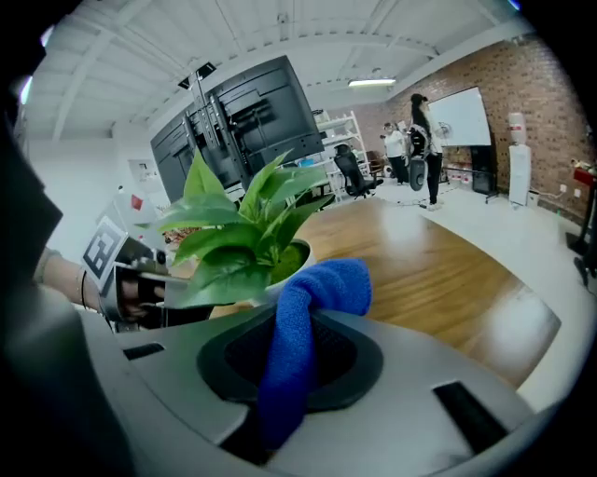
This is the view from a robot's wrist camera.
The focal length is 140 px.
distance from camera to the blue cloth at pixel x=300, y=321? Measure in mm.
About 84 millimetres.
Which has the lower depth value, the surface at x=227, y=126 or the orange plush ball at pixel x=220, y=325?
No orange plush ball in this image.
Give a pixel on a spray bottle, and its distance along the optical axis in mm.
Not in view.
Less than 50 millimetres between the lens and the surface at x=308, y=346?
No.
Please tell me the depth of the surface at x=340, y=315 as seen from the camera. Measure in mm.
About 83 millimetres.
